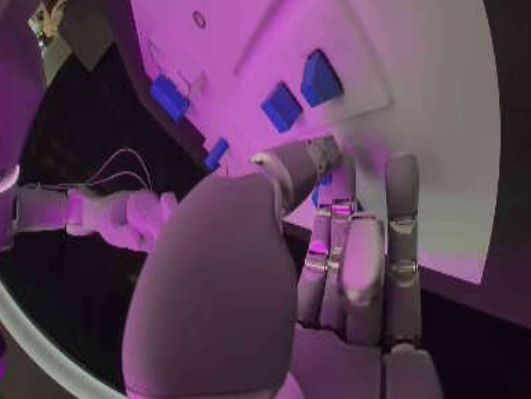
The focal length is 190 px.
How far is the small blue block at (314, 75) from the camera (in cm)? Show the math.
Physical size ~ 2.0 cm
Edges: (307, 60), (327, 100)
Apparent size = sqrt((327 - 307)**2 + (100 - 60)**2) = 45 px
Depth = focal length * physical size / apparent size = 190 * 2.0 / 45 = 8.4 cm
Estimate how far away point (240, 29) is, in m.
0.095
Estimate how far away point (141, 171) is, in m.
0.560
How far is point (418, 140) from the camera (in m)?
0.085
